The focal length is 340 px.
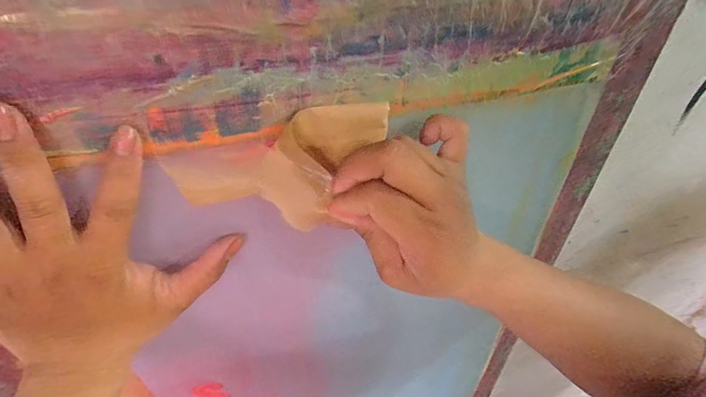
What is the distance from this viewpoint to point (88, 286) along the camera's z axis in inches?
6.92

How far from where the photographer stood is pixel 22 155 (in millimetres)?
142

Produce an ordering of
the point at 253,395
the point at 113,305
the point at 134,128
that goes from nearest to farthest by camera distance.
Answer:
1. the point at 134,128
2. the point at 113,305
3. the point at 253,395

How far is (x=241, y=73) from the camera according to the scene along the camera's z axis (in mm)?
156

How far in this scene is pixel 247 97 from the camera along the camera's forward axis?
0.16 metres

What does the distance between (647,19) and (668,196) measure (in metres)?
0.36

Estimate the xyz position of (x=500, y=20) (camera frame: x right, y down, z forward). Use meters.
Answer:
(0.077, -0.093, 0.178)

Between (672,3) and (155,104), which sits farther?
(672,3)

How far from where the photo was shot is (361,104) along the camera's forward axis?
0.18 meters

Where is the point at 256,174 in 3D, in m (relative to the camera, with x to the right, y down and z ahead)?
(-0.054, -0.013, 0.190)

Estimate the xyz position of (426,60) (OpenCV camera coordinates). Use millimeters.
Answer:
(39, -73, 179)

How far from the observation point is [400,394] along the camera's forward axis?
1.445 ft

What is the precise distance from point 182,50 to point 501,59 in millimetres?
163

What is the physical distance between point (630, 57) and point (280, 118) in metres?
0.22

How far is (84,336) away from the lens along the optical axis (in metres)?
0.18

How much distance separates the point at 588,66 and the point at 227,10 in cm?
20.9

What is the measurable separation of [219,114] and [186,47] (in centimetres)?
3.2

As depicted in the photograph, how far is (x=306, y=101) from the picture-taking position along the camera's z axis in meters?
0.17

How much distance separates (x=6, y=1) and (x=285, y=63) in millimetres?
99

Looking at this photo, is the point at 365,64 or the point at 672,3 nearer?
the point at 365,64

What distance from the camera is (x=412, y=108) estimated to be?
7.63 inches

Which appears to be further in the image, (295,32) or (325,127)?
(325,127)

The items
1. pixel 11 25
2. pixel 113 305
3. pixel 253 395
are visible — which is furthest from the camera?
pixel 253 395
